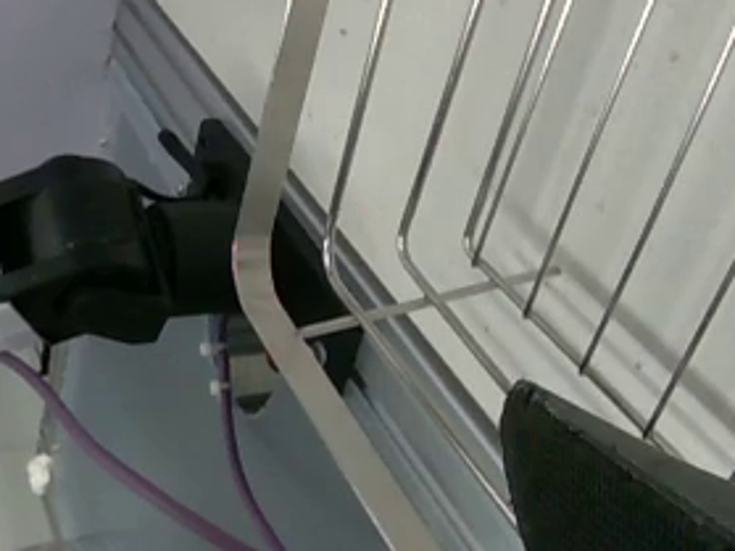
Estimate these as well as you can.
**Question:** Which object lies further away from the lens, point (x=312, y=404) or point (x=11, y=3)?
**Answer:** Point (x=11, y=3) lies farther out.

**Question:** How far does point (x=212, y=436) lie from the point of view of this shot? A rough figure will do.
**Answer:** About 68 cm from the camera.

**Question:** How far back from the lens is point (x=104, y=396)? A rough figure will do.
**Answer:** I'd estimate 88 cm.

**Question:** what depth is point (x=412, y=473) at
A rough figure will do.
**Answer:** It's 47 cm away.

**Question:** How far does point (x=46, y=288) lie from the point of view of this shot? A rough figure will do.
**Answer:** Roughly 47 cm.

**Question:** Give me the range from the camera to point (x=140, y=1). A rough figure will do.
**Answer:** 72 cm, roughly.

